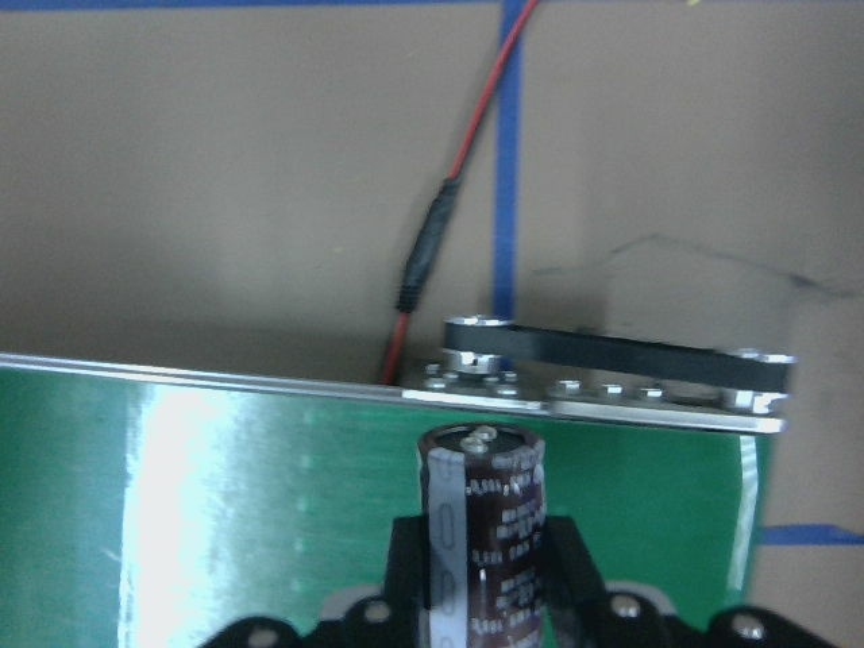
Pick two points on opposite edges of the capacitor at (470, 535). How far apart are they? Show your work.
True span: about 2.5 cm
Endpoints: (429, 536), (541, 534)
Apparent span = sqrt((541 - 429)^2 + (536 - 534)^2) = 112 px
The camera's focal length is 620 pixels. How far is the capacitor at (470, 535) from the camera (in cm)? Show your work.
Distance from the camera = focal length * true span / apparent span = 620 * 2.5 / 112 = 13.8 cm
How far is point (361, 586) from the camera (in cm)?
14.8
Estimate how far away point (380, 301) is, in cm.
27.0
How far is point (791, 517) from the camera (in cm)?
27.5
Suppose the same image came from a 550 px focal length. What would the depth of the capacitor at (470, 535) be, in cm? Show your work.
Distance from the camera = focal length * true span / apparent span = 550 * 2.5 / 112 = 12.3 cm
